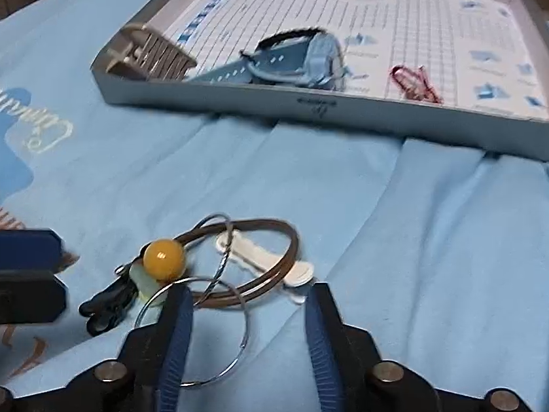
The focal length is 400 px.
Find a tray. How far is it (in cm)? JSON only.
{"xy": [487, 46], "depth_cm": 27.2}
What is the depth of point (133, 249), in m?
0.185
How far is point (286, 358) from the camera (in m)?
0.119
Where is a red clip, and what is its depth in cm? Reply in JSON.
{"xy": [413, 82], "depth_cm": 25.7}
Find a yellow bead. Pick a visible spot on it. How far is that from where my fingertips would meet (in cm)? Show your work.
Where the fingertips would meet: pixel (248, 303), depth ~ 12.9 cm
Yellow bead: pixel (163, 257), depth ~ 15.8 cm
Forward = object depth - fingertip depth = 15.8 - 12.9 = 2.9 cm
Right of the fingertips ~ -3.4 cm
Down from the fingertips ~ -1.0 cm
Distance = sqrt(forward**2 + right**2 + down**2) = sqrt(2.9**2 + (-3.4)**2 + (-1.0)**2) = 4.6 cm
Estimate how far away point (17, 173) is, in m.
0.254
